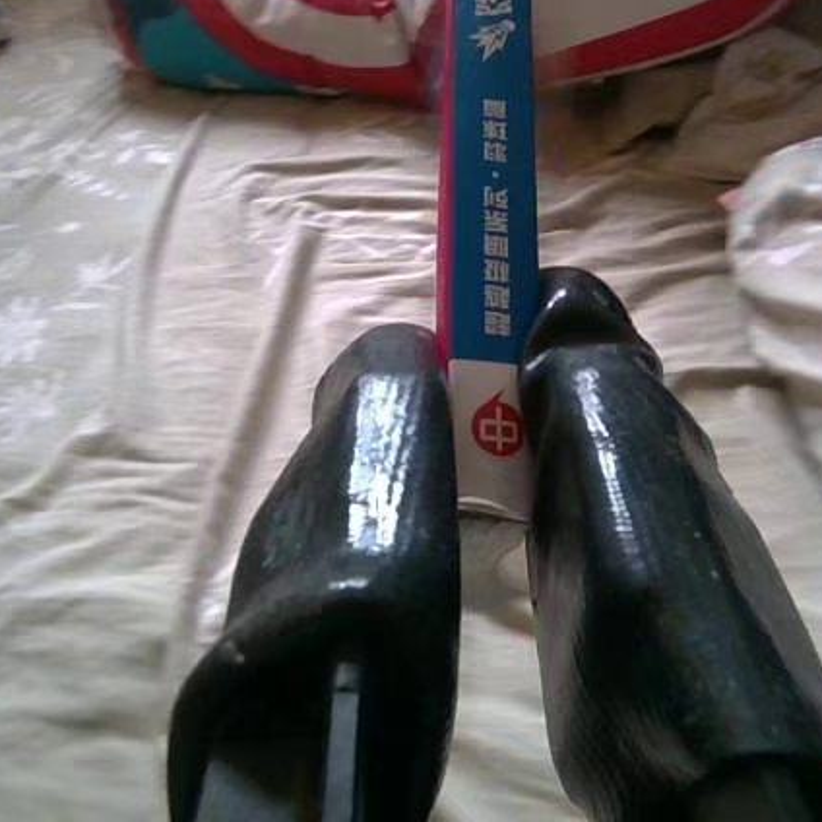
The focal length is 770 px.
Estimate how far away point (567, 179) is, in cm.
78.9
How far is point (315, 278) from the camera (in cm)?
70.4
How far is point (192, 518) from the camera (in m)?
0.506
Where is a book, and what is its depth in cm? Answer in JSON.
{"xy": [489, 142], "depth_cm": 9.7}
